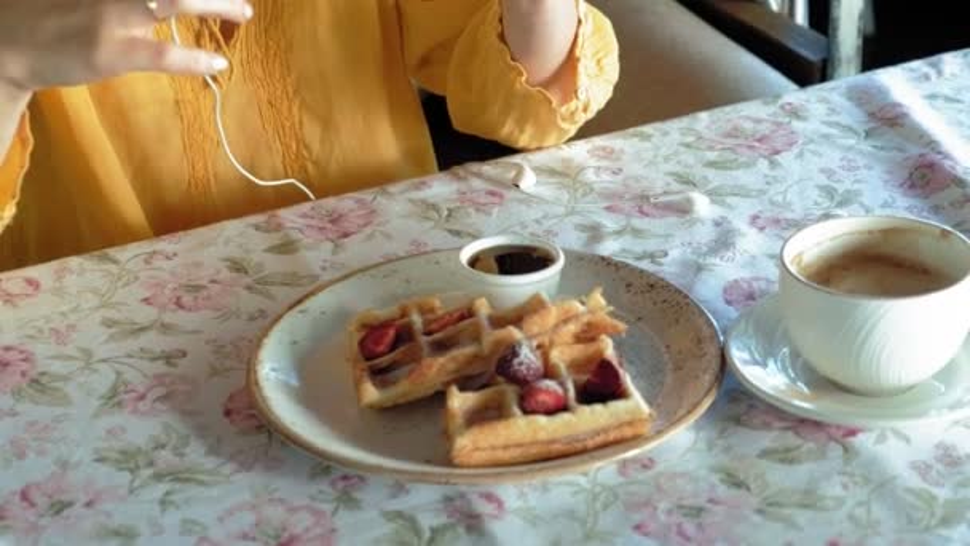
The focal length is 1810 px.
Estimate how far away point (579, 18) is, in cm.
136.0
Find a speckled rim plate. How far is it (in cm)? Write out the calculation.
Location: (415, 430)
Opposite edges: (249, 385), (718, 350)
Apparent size = √((718 − 249)² + (385 − 350)²) = 470 px
Real size ≈ 27.3 cm
Distance from the camera = focal length × real size / apparent size = 1810 × 27.3 / 470 = 105.1 cm
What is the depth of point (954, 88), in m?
1.377
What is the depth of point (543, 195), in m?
1.274
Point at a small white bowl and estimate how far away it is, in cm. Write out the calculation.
Location: (512, 283)
Opposite edges: (460, 270), (562, 270)
Apparent size = 562 − 460 = 102 px
Real size ≈ 6.1 cm
Distance from the camera = focal length × real size / apparent size = 1810 × 6.1 / 102 = 108.2 cm
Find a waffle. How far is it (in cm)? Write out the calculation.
Location: (460, 340)
Opposite edges: (351, 366), (607, 312)
Apparent size = √((607 − 351)² + (366 − 312)²) = 262 px
Real size ≈ 14.9 cm
Distance from the camera = focal length × real size / apparent size = 1810 × 14.9 / 262 = 102.9 cm
